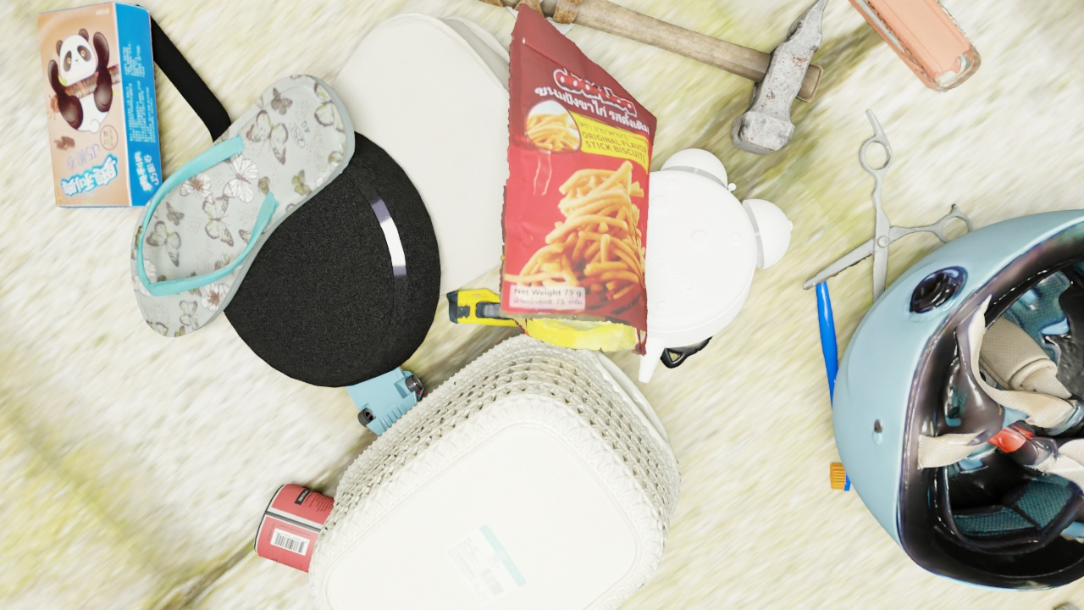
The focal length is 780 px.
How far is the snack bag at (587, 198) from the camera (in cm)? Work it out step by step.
Edges: (542, 15), (527, 329)
Physical size: about 20.7 cm
Size in pixels = sqrt((542 - 527)^2 + (329 - 15)^2) = 314 px
Distance = focal length * physical size / size in pixels = 780 * 20.7 / 314 = 51.4 cm
